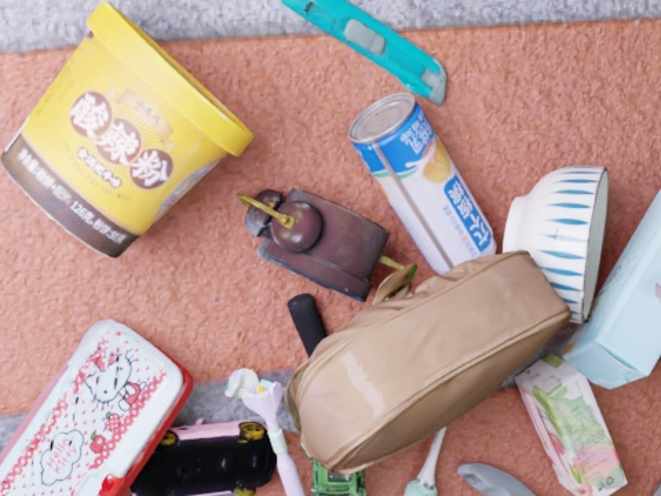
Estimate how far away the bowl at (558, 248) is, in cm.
94.4
